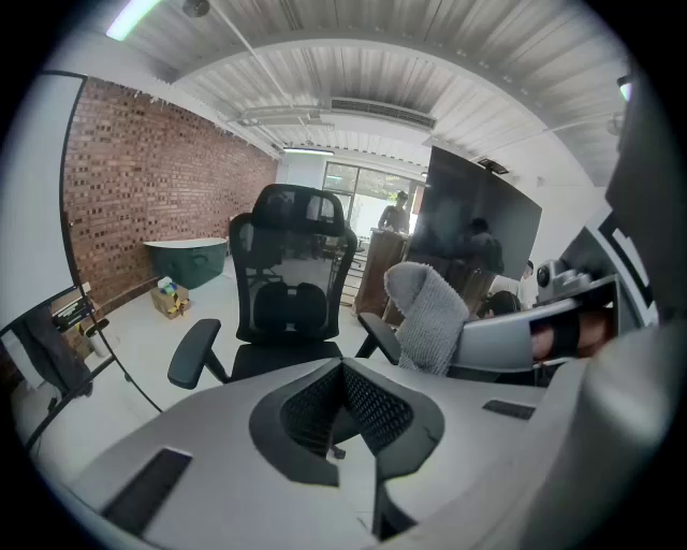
[request] How far is the chair at (289, 279) located from the spot at pixel (228, 265)? Give it in centimetres. Number only.
[reply] 261
[request] How far is the spot at pixel (278, 131) located from the spot at pixel (461, 232)? Give it in centimetres. Number only.
[reply] 390
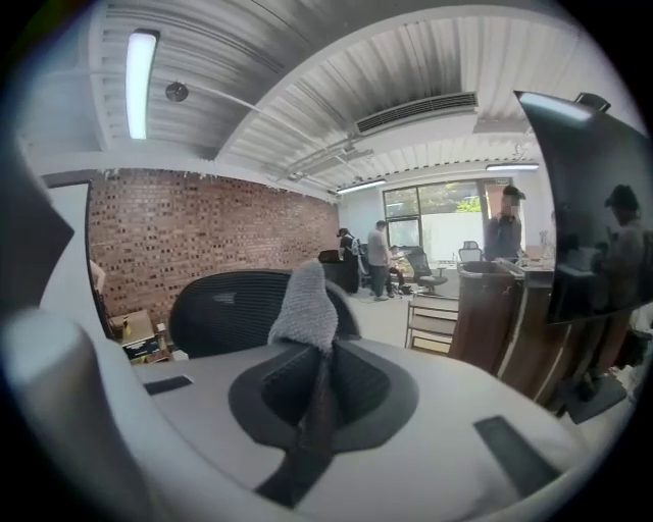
[request] How far is the spot at pixel (291, 258) located from the spot at pixel (380, 135)? Give it in centimetres. Number only.
[reply] 253
[request] How far is the spot at pixel (455, 202) located from the spot at pixel (298, 155)? Give it in centimetres. Number only.
[reply] 340
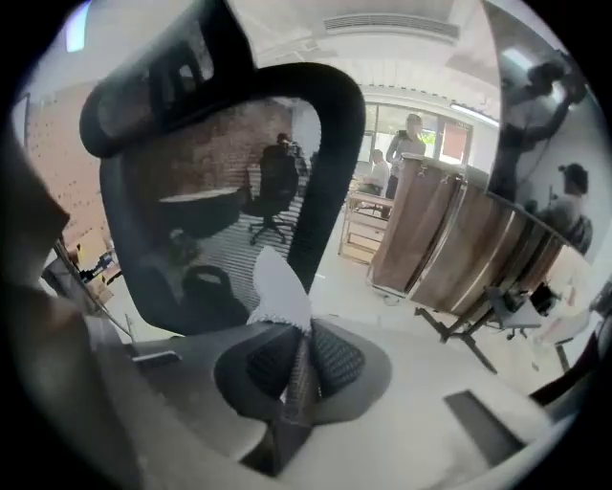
[request] How far is the spot at pixel (351, 233) located from the spot at pixel (382, 130)? Give it in centimetres. Number only.
[reply] 297
[request] How far is the spot at pixel (410, 246) located from the spot at pixel (367, 238)? Give it in centimetres. Number only.
[reply] 81
